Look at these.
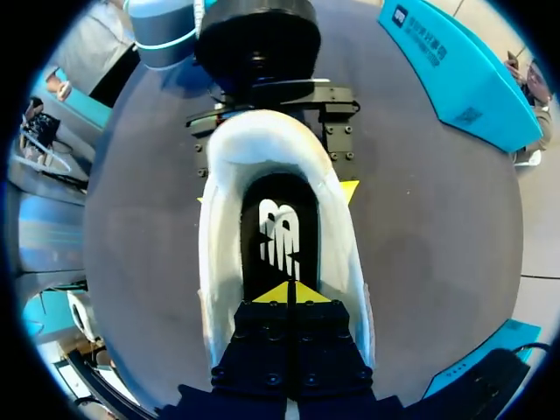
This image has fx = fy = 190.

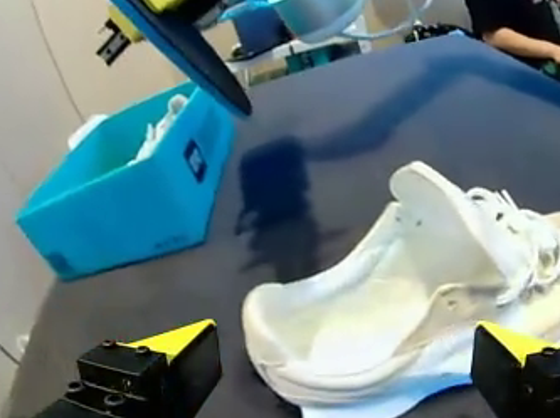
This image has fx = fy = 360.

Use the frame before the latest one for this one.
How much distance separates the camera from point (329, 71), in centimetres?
19.5
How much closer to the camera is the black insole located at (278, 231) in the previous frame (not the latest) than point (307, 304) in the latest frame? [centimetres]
9.2
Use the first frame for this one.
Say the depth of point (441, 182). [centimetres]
17.4
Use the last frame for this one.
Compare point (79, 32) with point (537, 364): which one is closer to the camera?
point (537, 364)
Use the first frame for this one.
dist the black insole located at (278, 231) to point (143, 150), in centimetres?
24.0
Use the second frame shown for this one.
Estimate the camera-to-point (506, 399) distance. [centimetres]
7.5
